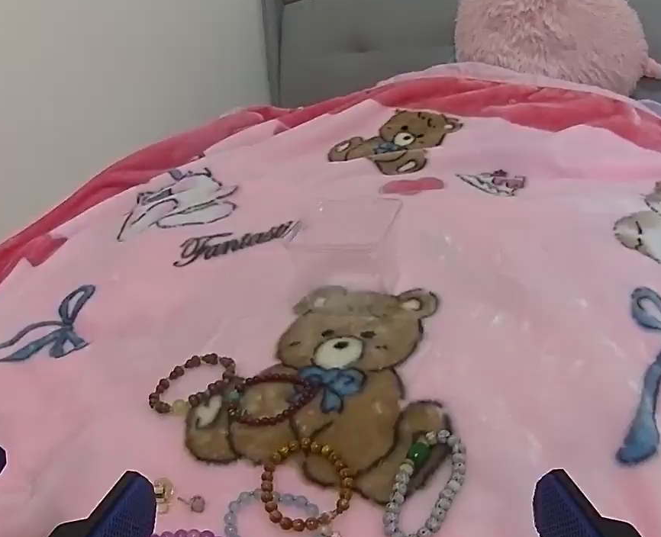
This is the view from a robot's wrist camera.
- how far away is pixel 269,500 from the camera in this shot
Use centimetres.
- Somewhere near 25.9 centimetres.
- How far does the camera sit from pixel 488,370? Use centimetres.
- Around 32.2 centimetres.
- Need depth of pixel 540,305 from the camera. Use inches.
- Close to 14.6 inches.
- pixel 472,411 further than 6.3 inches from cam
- yep
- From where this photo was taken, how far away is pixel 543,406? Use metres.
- 0.282 metres from the camera.
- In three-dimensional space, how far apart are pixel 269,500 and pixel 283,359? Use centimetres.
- approx 13.8 centimetres
